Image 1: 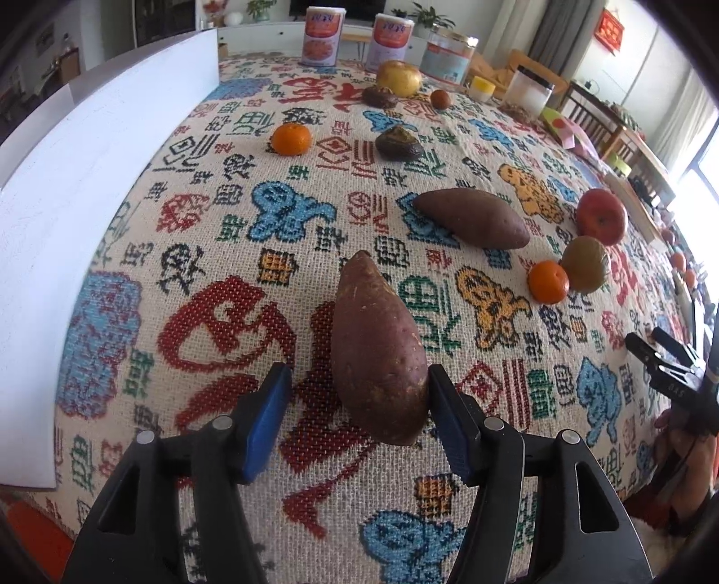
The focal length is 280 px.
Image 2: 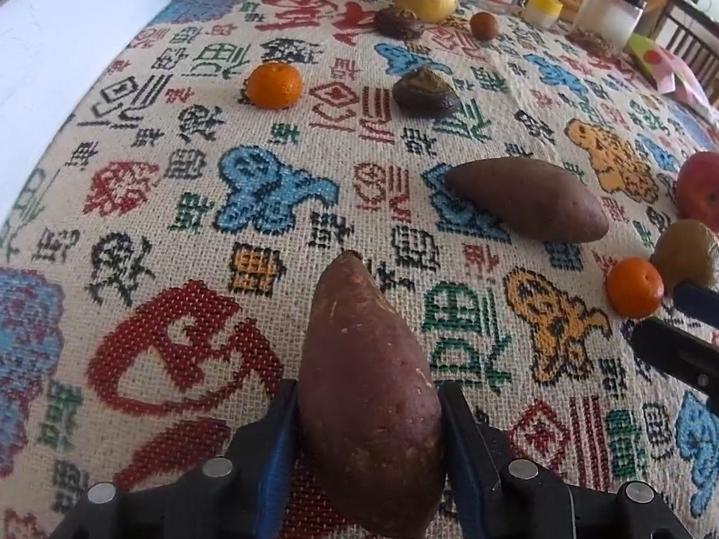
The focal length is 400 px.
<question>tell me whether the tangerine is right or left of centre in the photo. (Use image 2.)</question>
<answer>right</answer>
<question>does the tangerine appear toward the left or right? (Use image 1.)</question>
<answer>right</answer>
